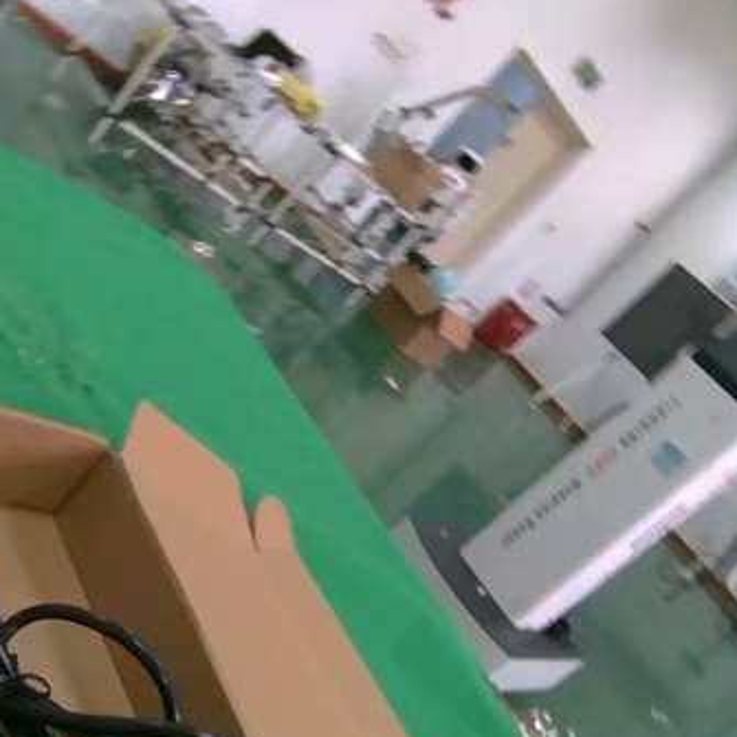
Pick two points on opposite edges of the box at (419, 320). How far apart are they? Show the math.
Real span ≈ 56.7 cm
Edge pixels: (387, 288), (449, 350)
Apparent span = √((449 − 387)² + (350 − 288)²) = 88 px
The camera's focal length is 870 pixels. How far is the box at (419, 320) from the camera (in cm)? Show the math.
Distance from the camera = focal length × real span / apparent span = 870 × 56.7 / 88 = 560.6 cm
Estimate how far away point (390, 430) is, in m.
4.020
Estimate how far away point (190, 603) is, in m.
0.404
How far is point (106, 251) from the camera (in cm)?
81.3
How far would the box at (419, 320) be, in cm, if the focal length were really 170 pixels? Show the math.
Distance from the camera = focal length × real span / apparent span = 170 × 56.7 / 88 = 109.5 cm
